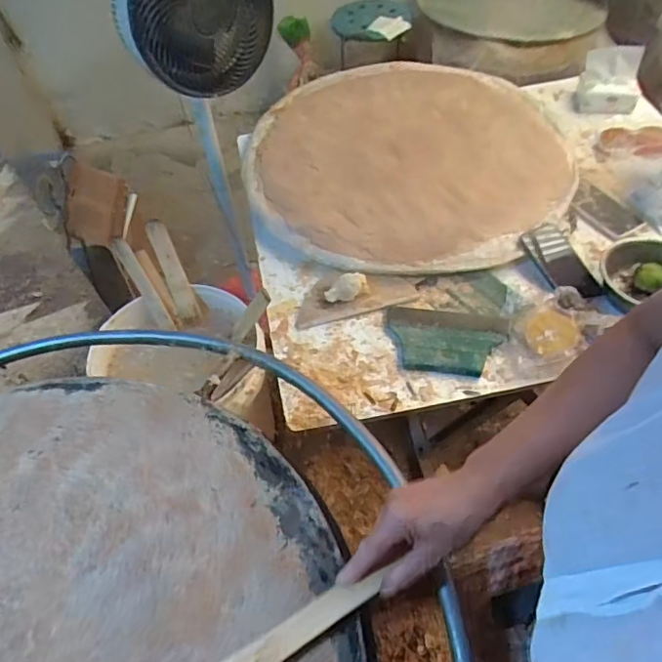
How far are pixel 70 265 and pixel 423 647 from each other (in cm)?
109.4

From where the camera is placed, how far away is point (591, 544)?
320 mm

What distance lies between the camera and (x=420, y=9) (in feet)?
7.375

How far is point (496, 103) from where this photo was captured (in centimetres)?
121.5

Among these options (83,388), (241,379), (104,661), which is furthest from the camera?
(241,379)

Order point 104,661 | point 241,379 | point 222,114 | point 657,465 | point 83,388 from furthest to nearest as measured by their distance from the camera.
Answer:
point 222,114
point 241,379
point 83,388
point 104,661
point 657,465

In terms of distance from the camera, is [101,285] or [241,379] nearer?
[241,379]

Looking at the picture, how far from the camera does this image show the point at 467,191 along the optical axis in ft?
3.504

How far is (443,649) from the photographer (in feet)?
3.976

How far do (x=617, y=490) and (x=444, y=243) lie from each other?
73.0cm

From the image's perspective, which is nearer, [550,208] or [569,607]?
[569,607]

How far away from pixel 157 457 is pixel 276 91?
2344 mm

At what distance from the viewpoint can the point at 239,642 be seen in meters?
0.477

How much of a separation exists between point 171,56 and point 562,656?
1.067 m

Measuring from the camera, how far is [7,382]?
38.18 inches

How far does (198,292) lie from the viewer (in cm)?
99.8

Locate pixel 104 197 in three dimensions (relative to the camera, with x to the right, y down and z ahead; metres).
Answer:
(-0.597, -0.352, 1.441)

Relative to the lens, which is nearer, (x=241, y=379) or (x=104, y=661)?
(x=104, y=661)

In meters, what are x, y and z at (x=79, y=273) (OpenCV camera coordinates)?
(-0.478, -0.109, 1.038)

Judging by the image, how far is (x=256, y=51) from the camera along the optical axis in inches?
42.87

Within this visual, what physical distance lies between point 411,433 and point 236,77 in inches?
37.67

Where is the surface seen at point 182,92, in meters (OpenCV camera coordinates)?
(-0.297, -0.476, 1.088)

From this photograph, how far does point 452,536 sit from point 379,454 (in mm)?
139
